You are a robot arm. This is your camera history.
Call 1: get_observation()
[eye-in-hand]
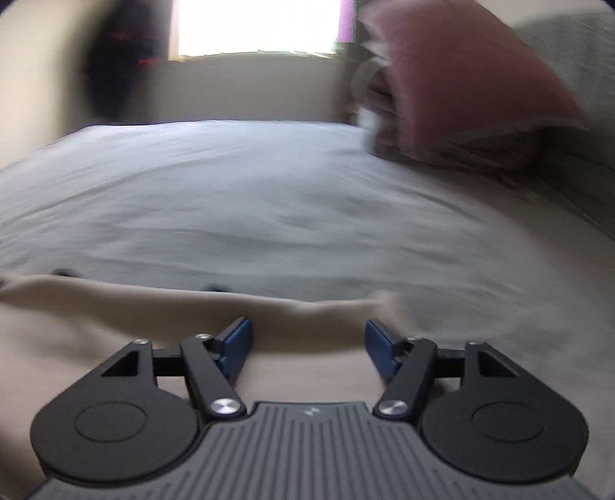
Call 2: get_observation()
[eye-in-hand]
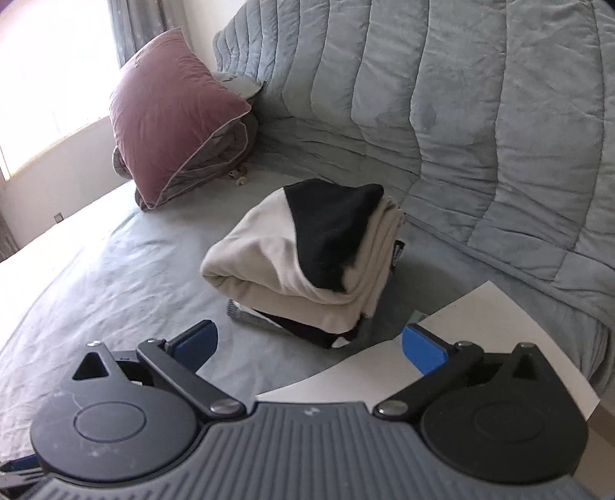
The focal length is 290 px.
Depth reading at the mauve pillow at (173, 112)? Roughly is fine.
58 centimeters from the camera.
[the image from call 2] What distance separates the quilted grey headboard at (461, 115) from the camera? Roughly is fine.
Maybe 29 centimeters.
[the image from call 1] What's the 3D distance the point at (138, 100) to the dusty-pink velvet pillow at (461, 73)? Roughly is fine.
It comes to 225 centimeters.
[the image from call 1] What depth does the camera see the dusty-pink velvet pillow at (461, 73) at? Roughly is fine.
About 39 centimeters from the camera.
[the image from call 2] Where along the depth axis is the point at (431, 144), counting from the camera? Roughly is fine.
Around 36 centimeters.
